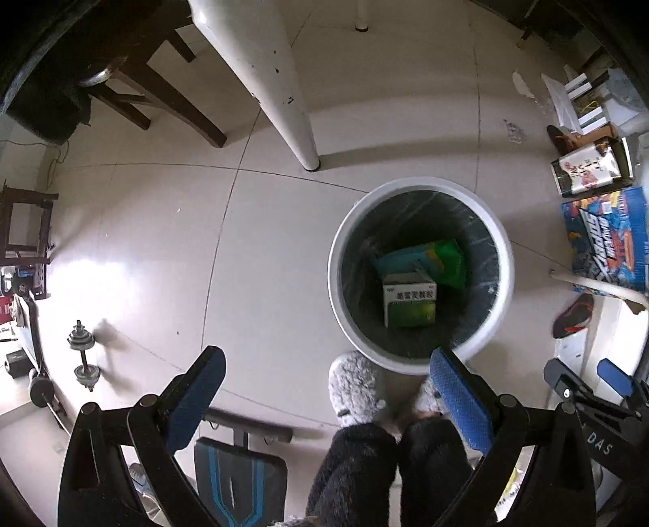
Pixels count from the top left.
Question: Distance of the round white trash bin at x=335, y=276 from the lens?
Answer: 289 mm.

Question: Guess how far point x=514, y=288 is from the lens.
Answer: 516 mm.

Question: How far off is point x=322, y=137 from whoever took this picture?
Answer: 545 mm.

Question: the bench at x=239, y=474 vs the white table leg at x=280, y=93, which is further away
Answer: The bench.

Question: which is nearer, point x=452, y=341 or point x=244, y=264
Answer: Point x=452, y=341.

Question: depth from camera for point x=452, y=131
Answer: 509 mm.

Question: what is distance of point x=415, y=135 to the camera
Answer: 522 mm.

Question: How far off is the round white trash bin at x=335, y=276 from point x=403, y=113?
Answer: 517 mm.

